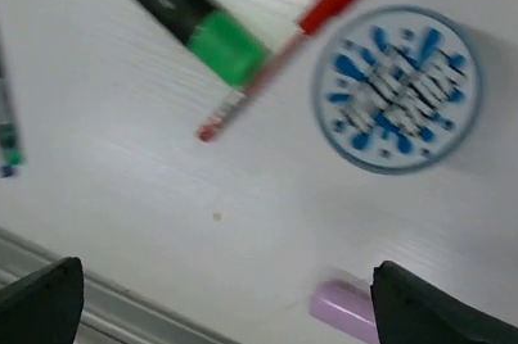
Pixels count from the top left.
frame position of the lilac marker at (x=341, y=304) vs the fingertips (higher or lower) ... lower
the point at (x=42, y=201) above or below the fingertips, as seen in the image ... above
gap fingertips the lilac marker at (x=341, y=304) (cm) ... 15.8
